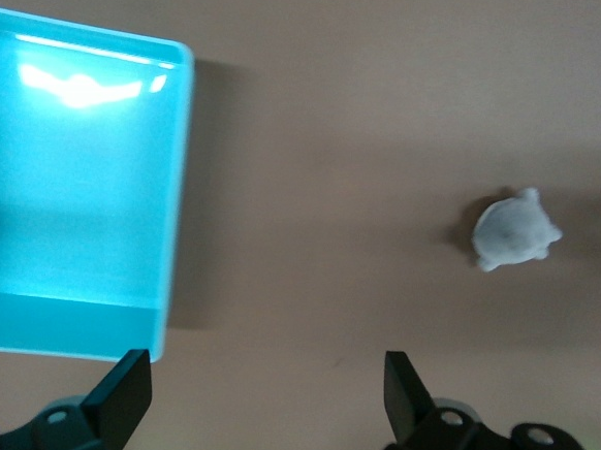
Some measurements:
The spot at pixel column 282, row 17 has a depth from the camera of 43.6 cm.
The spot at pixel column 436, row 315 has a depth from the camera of 57.3 cm.
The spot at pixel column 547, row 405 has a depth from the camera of 65.0 cm.
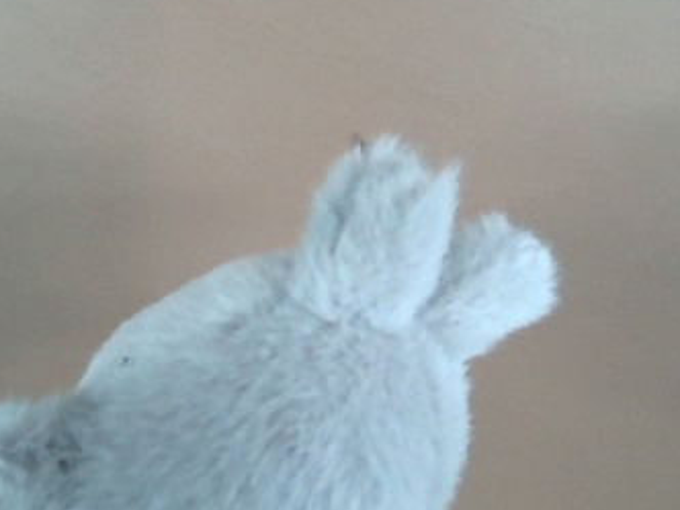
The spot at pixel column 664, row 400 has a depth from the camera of 37.2 cm.
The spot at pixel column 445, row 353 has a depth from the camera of 12.7 cm.
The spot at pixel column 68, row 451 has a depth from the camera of 10.6 cm.
